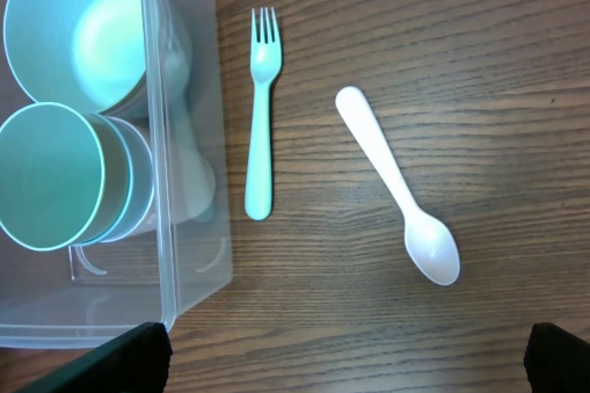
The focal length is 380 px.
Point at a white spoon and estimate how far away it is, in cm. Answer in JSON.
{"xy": [429, 239], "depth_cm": 26.6}
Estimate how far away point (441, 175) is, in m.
0.273
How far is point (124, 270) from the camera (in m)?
0.329
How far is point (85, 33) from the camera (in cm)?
30.0
